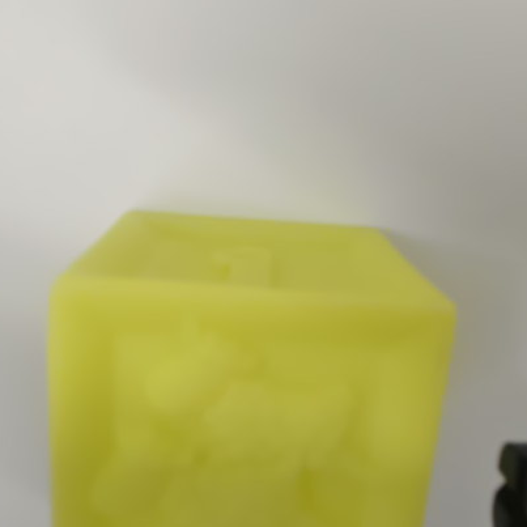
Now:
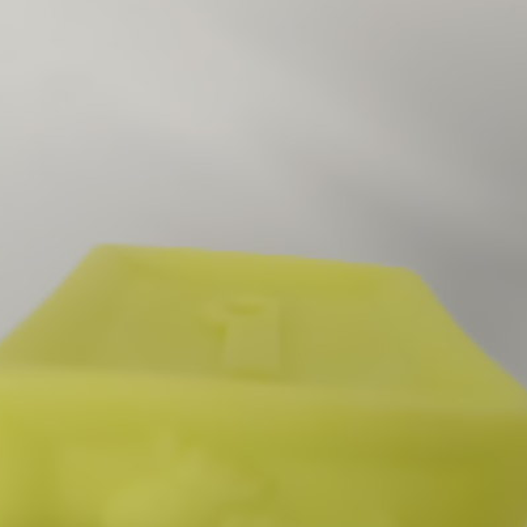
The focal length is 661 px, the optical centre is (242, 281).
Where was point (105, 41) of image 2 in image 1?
out of view
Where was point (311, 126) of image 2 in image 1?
[360, 151]
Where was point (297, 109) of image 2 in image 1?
[335, 121]
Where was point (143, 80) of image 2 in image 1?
[58, 70]
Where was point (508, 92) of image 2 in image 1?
out of view
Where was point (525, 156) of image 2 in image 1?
out of view
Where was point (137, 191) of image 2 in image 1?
[55, 264]
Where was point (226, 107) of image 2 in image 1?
[209, 119]
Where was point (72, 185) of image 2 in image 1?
out of view
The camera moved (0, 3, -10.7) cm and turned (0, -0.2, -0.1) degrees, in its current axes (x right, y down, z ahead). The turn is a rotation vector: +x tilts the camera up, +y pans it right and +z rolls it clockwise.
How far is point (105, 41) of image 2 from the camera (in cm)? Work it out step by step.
In image 1: out of view, so can't triangulate
Depth ≈ 23.8 cm
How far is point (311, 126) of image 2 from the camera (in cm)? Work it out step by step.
In image 1: (360, 151)
Lens distortion: small
With the camera's turn undone = (360, 151) rotated by (0, 0.2, 0.1) degrees = (363, 151)
Shift in x = 363 - 311 = 52 px
Pixels from centre = 363 - 242 = 121 px
Depth = (focal length × move right - pixels from centre × move ahead) / shift = (661 × 0 - 121 × (-10.7)) / 52 = (0 - (-1294.7)) / 52 = 1294.7 / 52 = 24.9 cm
